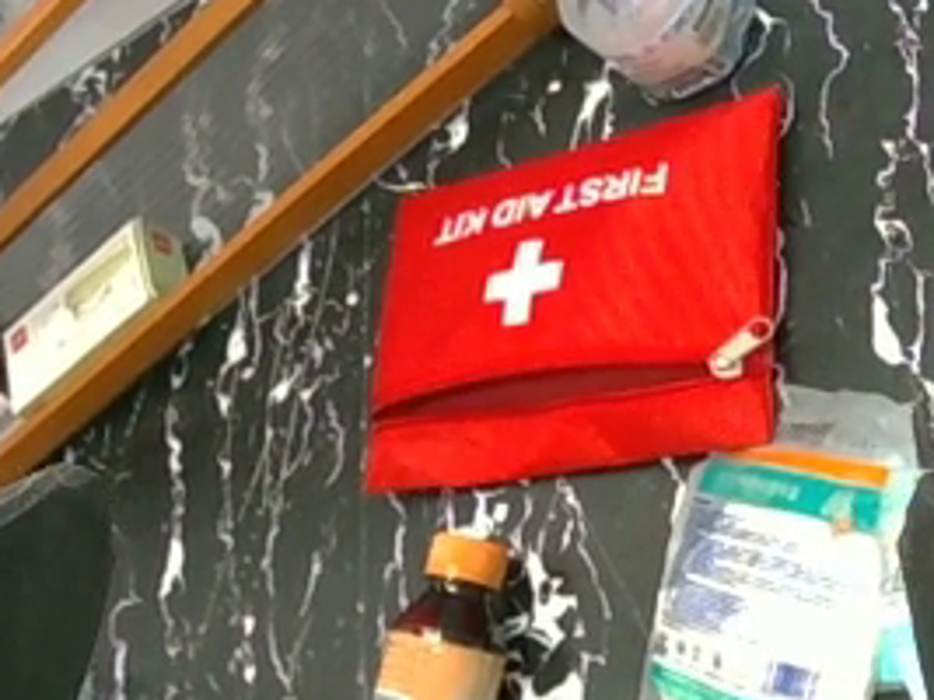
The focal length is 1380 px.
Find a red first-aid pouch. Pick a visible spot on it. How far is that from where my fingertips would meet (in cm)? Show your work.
Where the fingertips would meet: pixel (504, 494), depth ~ 14.9 cm
Red first-aid pouch: pixel (582, 306), depth ~ 50.5 cm
Forward = object depth - fingertip depth = 50.5 - 14.9 = 35.6 cm
Right of the fingertips ~ 0.9 cm
Down from the fingertips ~ -2.9 cm
Total distance = sqrt(forward**2 + right**2 + down**2) = sqrt(35.6**2 + 0.9**2 + (-2.9)**2) = 35.7 cm
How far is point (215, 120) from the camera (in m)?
0.755
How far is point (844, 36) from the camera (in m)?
0.512
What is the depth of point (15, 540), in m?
0.122
